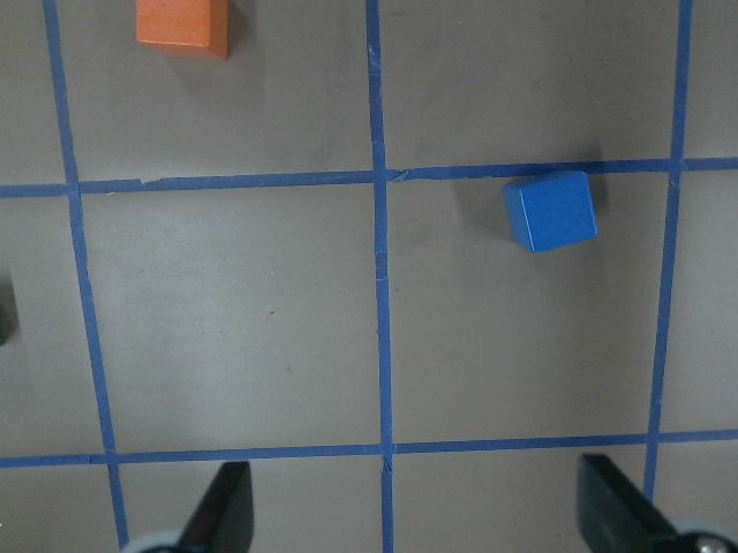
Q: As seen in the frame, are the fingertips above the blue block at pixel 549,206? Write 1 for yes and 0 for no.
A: 0
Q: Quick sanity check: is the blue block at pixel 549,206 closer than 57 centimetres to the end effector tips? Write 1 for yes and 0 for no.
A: 1
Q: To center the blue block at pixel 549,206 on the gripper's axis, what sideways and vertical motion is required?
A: right: 11.5 centimetres, then up: 8.2 centimetres
